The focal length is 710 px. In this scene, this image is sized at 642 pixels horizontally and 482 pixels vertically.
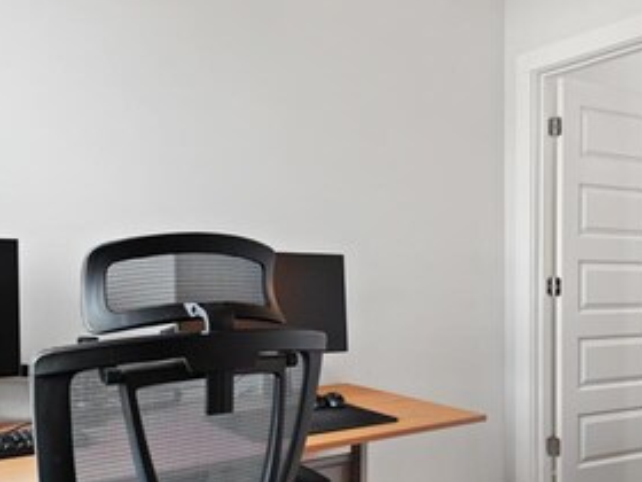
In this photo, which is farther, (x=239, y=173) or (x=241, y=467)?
(x=239, y=173)

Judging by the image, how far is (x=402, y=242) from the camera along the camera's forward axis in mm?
3064

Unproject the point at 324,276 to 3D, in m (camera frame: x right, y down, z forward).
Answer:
(0.02, 0.13, 2.56)

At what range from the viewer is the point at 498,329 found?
10.9 feet

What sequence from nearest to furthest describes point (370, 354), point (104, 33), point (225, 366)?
point (225, 366) → point (104, 33) → point (370, 354)

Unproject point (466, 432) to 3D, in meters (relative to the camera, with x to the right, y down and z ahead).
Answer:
(0.67, 0.89, 3.18)

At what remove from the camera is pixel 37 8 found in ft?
7.59

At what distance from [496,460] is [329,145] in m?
1.67

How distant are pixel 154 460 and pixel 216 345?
22cm

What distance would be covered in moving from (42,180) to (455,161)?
69.3 inches

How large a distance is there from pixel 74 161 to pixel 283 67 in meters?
0.89

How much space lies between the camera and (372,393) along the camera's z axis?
103 inches

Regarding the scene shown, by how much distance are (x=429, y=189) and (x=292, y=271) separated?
94 cm

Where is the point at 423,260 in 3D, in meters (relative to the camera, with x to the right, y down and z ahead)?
(0.45, 0.09, 3.11)

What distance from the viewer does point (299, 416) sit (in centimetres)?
129

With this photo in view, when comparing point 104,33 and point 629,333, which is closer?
point 104,33

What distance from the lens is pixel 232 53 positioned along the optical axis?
2.68 meters

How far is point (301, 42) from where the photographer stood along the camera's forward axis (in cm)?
285

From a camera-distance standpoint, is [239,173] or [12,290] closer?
[12,290]

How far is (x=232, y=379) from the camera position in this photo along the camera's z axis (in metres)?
1.19

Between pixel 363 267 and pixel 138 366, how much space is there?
190 centimetres

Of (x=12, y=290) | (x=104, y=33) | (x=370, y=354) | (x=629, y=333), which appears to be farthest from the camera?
(x=629, y=333)

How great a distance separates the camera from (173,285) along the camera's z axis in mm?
1343
